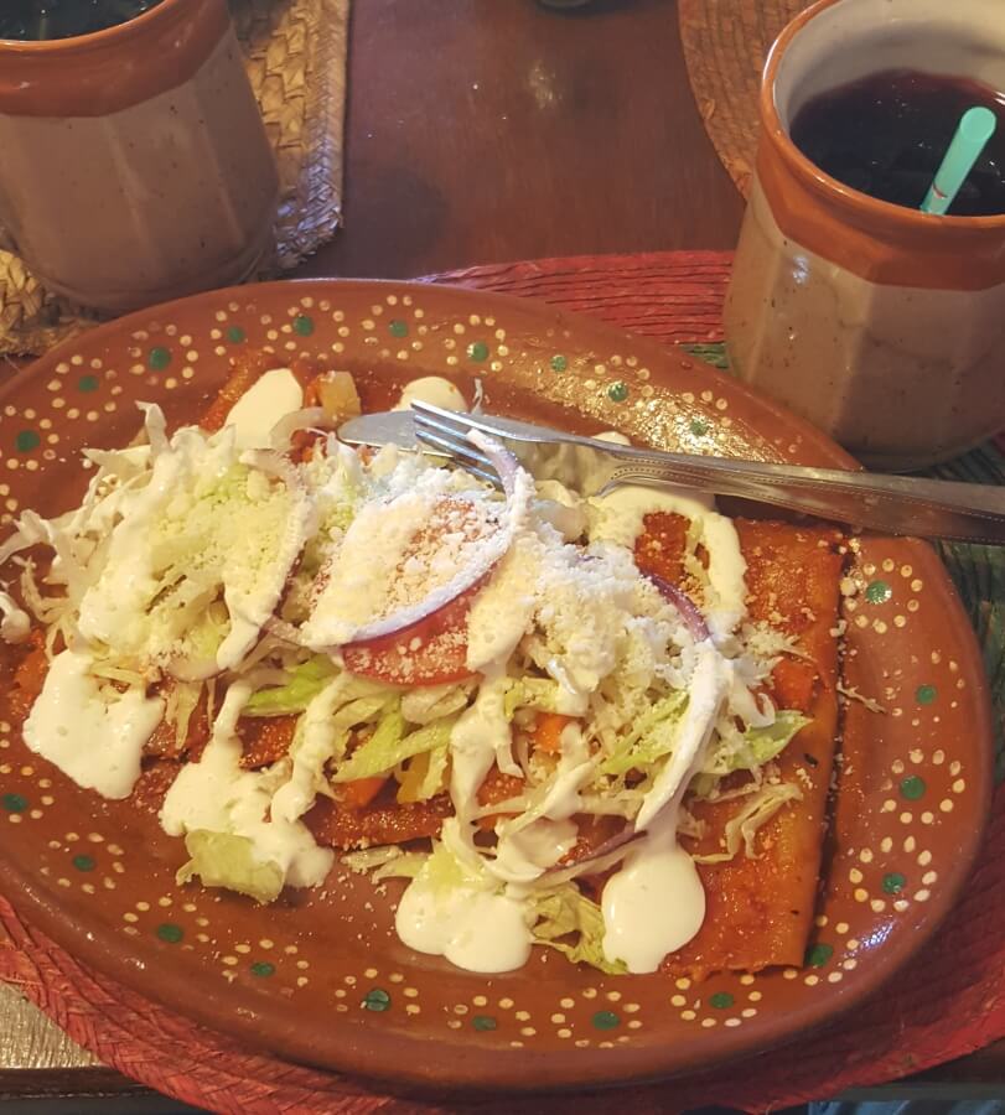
### How far is it from the tomato slice seen at (419, 648) over to the fork tines seen at (454, 439) in centimeters? Leave out the unit.
8.9

### What's the depth to the fork tines in centimeters? Leave out the unit.
54.8

### From the camera's point of view, is the tomato slice more than 22 centimeters away?
yes

### Camera distance of the red onion ring seen at (482, 561) in centimeters? Leave out the unit.
49.1

### Distance from the red onion ring seen at (482, 561) to the white cream dollop seen at (464, 914) in centimeters? Leave out the unit.
10.6

